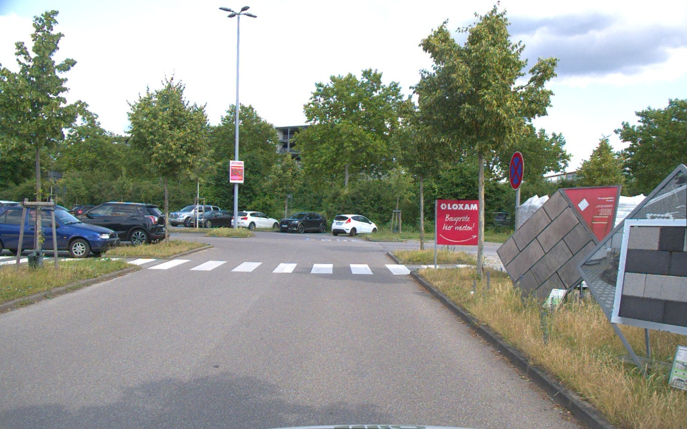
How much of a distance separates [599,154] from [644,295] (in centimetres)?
3073

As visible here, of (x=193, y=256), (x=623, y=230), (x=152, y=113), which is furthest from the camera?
(x=152, y=113)

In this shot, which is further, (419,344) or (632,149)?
(632,149)

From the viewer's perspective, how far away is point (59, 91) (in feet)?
36.1

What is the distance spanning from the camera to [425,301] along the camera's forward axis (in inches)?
385

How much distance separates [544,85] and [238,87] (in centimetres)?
2438

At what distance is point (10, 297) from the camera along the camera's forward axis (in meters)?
8.68

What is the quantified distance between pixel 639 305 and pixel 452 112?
22.0 feet

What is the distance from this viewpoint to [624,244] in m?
5.30

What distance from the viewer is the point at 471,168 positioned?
44260 mm

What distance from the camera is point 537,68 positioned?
1158cm

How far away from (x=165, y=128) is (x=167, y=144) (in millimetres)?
674

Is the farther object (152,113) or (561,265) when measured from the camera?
(152,113)

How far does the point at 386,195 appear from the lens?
48426 millimetres

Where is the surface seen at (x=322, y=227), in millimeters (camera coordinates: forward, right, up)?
(44582, -2024, -1222)

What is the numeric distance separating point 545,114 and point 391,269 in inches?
215

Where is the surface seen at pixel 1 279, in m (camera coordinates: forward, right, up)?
(9.67, -5.82, -1.09)

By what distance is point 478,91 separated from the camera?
1101cm

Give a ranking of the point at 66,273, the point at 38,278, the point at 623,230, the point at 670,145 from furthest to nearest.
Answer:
the point at 670,145
the point at 66,273
the point at 38,278
the point at 623,230

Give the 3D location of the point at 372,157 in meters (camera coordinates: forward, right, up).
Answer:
(57.60, 2.32, 5.06)

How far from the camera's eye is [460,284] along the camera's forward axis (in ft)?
35.4

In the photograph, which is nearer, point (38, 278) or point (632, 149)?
point (38, 278)

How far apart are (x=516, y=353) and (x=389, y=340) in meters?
1.52
